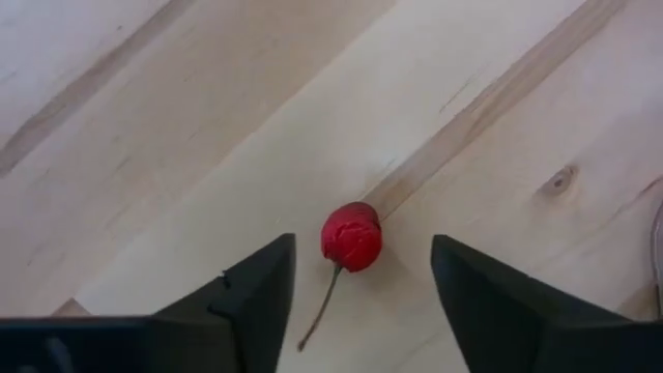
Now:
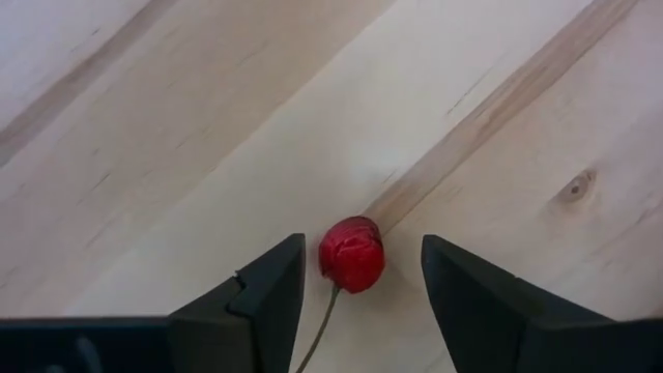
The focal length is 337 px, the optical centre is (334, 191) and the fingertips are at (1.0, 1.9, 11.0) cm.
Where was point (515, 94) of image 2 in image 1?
[505, 93]
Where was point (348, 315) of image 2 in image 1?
[348, 292]
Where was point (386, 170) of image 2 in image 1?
[384, 161]
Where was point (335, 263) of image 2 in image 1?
[337, 244]
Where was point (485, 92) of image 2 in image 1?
[477, 91]
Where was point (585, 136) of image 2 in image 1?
[568, 134]
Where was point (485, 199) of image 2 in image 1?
[475, 189]
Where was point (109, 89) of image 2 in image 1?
[129, 82]
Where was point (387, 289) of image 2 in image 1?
[384, 268]
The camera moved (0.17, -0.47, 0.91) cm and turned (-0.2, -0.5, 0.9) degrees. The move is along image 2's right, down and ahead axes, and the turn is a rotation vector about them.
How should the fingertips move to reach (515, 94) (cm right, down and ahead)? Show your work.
In image 1: (505, 93)
Lens distortion: small
Without the rotation = (505, 93) rotated by (0.2, 0.5, -0.9) degrees = (507, 89)
Disparity in x = 507 - 515 = -8 px, too small to triangulate
Estimated depth ≈ 11.7 cm
Right of the camera = (x - centre x) · depth / focal length = (515 - 334) · 11.7 / 337 = 6.3 cm
Down from the camera = (y - centre y) · depth / focal length = (94 - 191) · 11.7 / 337 = -3.4 cm
Offset = (right, down, depth) - fingertips = (6.3, -3.4, 11.7) - (1.0, 1.9, 11.0) = (5.3, -5.3, 0.7) cm
Between the fingers? no
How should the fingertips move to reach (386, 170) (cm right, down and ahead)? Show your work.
In image 1: (384, 161)
Lens distortion: small
Without the rotation = (384, 161) rotated by (0.2, 0.5, -0.9) degrees = (387, 159)
Disparity in y = 159 - 170 = -11 px
Pixels from centre = 159 - 191 = -32 px
Depth = (focal length · move down - pixels from centre · move ahead) / disparity = (337 · (-0.47) - (-32) · 0.91) / (-11) = (-158.39 - (-29.12)) / (-11) = -129.27 / (-11) = 11.8 cm
Right of the camera = (x - centre x) · depth / focal length = (386 - 334) · 11.8 / 337 = 1.8 cm
Down from the camera = (y - centre y) · depth / focal length = (170 - 191) · 11.8 / 337 = -0.7 cm
Offset = (right, down, depth) - fingertips = (1.8, -0.7, 11.8) - (1.0, 1.9, 11.0) = (0.8, -2.6, 0.8) cm
Between the fingers? no
